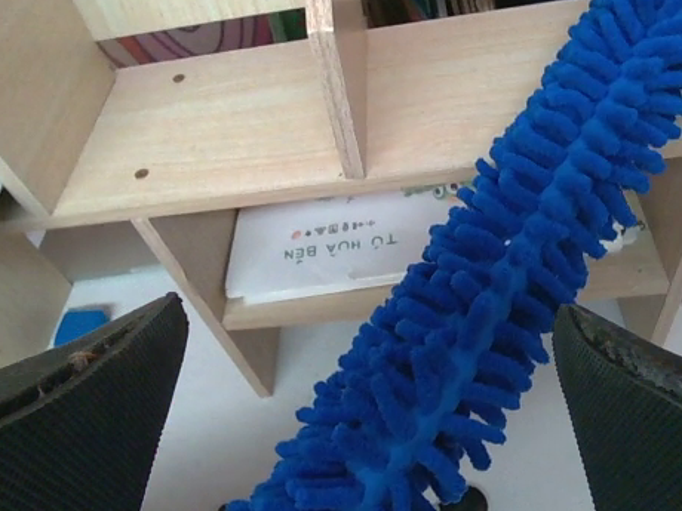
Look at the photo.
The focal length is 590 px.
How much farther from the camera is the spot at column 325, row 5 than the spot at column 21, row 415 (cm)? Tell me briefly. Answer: The gap is 16.2 cm.
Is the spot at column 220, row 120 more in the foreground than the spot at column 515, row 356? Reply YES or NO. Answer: NO
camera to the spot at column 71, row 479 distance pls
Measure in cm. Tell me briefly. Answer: It's about 9.8 cm away.
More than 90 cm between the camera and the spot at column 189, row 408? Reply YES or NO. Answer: NO
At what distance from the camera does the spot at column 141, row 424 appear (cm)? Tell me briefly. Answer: 12.6 cm.
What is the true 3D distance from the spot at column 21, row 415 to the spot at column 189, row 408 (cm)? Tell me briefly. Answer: About 47.4 cm.
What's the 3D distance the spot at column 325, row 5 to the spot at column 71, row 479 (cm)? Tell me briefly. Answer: Around 20.9 cm.
